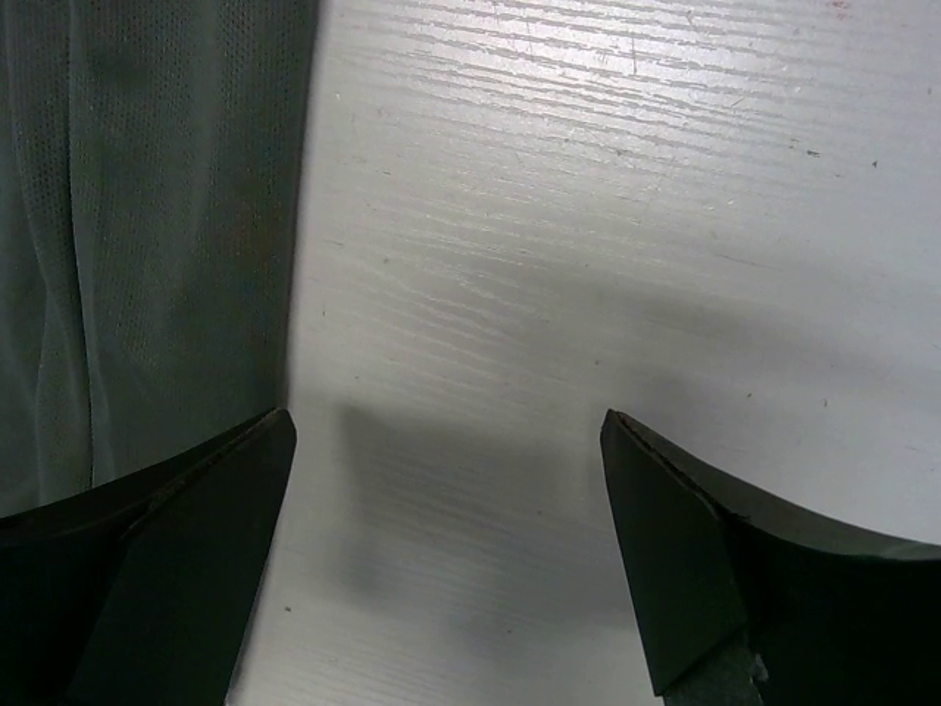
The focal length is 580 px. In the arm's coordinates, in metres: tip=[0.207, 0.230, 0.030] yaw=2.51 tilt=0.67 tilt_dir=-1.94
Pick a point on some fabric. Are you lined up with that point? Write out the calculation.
Fabric: at (152, 116)
Going straight down, the gripper lands at: (463, 402)
Offset right in the image ≈ -0.088 m
Offset up in the image ≈ 0.079 m
Image right, in the arm's axes = (cos(yaw), sin(yaw)) = (cos(2.51), sin(2.51)) = (-0.807, 0.590)
Image up, in the arm's axes = (-sin(yaw), cos(yaw)) = (-0.590, -0.807)
Move = offset right * image right + offset up * image up = -0.088 * (-0.807, 0.590) + 0.079 * (-0.590, -0.807) = (0.024, -0.116) m
New position = tip + move = (0.207, 0.230) + (0.024, -0.116) = (0.231, 0.114) m
Distance to move = sqrt(0.024^2 + (-0.116)^2) = 0.118 m
Lined up (within 0.02 m)? 0.118 >= 0.02, so no
